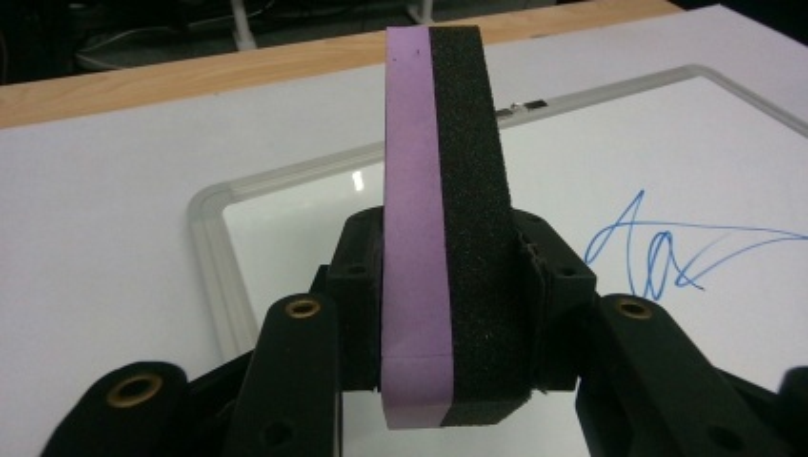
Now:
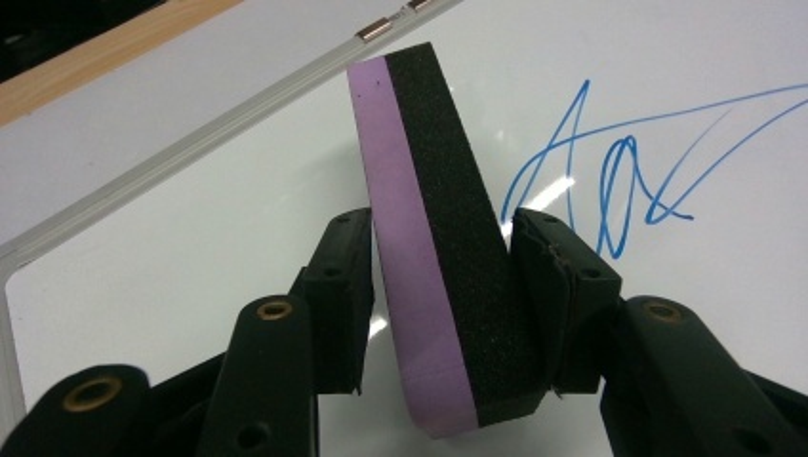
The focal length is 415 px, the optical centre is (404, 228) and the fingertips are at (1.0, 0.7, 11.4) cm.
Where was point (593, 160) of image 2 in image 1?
[644, 240]
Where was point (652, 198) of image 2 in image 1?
[680, 272]
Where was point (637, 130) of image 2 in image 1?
[673, 229]
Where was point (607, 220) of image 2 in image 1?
[651, 277]
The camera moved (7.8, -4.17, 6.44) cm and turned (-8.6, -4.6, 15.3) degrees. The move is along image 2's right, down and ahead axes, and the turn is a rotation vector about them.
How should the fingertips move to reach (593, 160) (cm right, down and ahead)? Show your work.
Same point in image 1: (644, 240)
Lens distortion: small
Corrected for the turn = (644, 240) rotated by (8.6, 4.6, -15.3) degrees = (681, 104)
Disparity in x = 681 - 593 = 88 px
Pixels from centre = 681 - 404 = 277 px
Depth = (focal length × move right - pixels from centre × move ahead) / disparity = (415 × 7.8 - 277 × 6.44) / 88 = (3237 - 1783.88) / 88 = 1453.12 / 88 = 16.5 cm
Right of the camera = (x - centre x) × depth / focal length = (593 - 404) × 16.5 / 415 = 7.5 cm
Down from the camera = (y - centre y) × depth / focal length = (160 - 228) × 16.5 / 415 = -2.7 cm
Offset = (right, down, depth) - fingertips = (7.5, -2.7, 16.5) - (1.0, 0.7, 11.4) = (6.5, -3.4, 5.1) cm
Between the fingers? no
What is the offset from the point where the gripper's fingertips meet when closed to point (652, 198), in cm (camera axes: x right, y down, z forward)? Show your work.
Same point in image 1: (680, 272)
Lens distortion: small
Corrected for the turn = (680, 272) rotated by (8.6, 4.6, -15.3) degrees = (727, 127)
Disparity in x = 727 - 652 = 75 px
Pixels from centre = 727 - 404 = 323 px
Depth = (focal length × move right - pixels from centre × move ahead) / disparity = (415 × 7.8 - 323 × 6.44) / 75 = (3237 - 2080.12) / 75 = 1156.88 / 75 = 15.4 cm
Right of the camera = (x - centre x) × depth / focal length = (652 - 404) × 15.4 / 415 = 9.2 cm
Down from the camera = (y - centre y) × depth / focal length = (198 - 228) × 15.4 / 415 = -1.1 cm
Offset = (right, down, depth) - fingertips = (9.2, -1.1, 15.4) - (1.0, 0.7, 11.4) = (8.2, -1.8, 4.0) cm
Between the fingers? no
